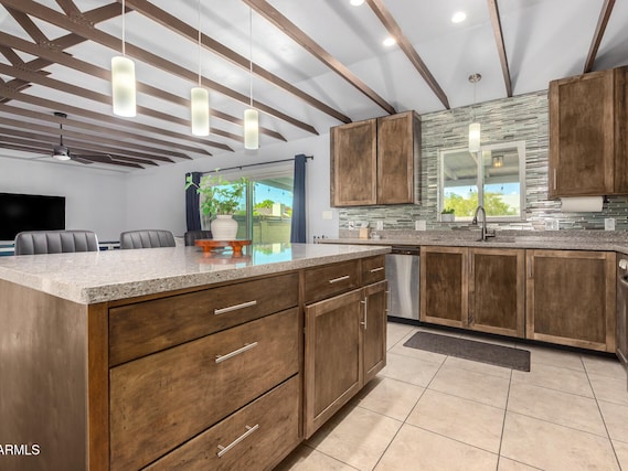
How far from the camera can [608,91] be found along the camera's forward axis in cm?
273

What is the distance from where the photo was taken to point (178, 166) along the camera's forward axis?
6.84 m

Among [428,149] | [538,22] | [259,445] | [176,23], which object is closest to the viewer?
[259,445]

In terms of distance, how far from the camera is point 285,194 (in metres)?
5.41

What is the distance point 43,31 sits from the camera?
2.64 metres

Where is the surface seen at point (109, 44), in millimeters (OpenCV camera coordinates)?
(-1490, -1392, 2373)

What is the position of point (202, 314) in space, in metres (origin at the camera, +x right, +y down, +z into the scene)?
(-0.35, 0.25, 1.01)

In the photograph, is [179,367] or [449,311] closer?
[179,367]

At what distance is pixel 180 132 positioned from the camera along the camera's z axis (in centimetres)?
505

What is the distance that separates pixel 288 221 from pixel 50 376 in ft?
14.8

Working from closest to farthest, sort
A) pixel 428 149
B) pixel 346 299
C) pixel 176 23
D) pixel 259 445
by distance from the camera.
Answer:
pixel 259 445 → pixel 346 299 → pixel 176 23 → pixel 428 149

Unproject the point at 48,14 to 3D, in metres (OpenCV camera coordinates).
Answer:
(-1.68, -1.39, 2.05)

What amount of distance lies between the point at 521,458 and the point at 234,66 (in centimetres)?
365

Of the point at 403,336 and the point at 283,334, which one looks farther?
the point at 403,336

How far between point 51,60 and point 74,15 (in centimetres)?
72

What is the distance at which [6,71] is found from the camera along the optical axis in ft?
9.16

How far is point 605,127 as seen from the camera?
2.75 m

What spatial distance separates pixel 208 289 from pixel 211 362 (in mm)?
236

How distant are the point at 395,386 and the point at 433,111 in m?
3.20

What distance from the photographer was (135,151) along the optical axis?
5.96 metres

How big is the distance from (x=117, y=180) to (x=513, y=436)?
8559 mm

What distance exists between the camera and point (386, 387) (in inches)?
85.5

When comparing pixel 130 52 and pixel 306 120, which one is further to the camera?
pixel 306 120
